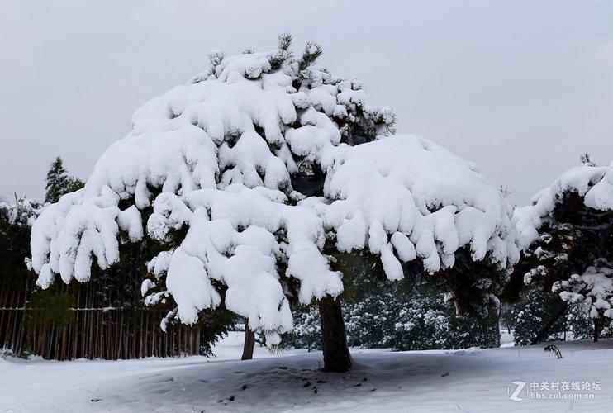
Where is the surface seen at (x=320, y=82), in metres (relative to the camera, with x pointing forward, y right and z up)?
(7.37, 0.20, 1.69)

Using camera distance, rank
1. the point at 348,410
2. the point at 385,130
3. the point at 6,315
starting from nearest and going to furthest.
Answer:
1. the point at 348,410
2. the point at 385,130
3. the point at 6,315

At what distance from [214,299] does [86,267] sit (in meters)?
1.58

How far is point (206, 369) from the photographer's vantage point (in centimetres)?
783

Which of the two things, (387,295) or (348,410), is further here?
(387,295)

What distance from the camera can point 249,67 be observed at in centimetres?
700

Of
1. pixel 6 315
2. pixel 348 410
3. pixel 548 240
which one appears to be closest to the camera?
pixel 348 410

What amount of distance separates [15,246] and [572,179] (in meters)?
10.9

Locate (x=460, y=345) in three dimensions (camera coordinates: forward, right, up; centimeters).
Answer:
(1781, 507, -458)

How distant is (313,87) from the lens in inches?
288

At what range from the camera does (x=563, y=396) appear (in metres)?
4.75

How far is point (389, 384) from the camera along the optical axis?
19.9ft

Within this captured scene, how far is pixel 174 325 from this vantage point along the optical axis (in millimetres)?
5844

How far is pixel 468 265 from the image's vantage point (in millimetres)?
6371

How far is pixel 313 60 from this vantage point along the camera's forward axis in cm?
748

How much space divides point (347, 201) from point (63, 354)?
9.01m

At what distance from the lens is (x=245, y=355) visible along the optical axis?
11.1 metres

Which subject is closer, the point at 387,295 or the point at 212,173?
the point at 212,173

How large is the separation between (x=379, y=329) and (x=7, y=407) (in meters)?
17.1

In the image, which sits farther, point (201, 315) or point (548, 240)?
point (548, 240)

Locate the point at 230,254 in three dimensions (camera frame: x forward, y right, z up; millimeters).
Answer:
(5055, -706, -452)

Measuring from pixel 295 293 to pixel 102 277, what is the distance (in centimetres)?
816

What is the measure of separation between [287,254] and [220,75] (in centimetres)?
319
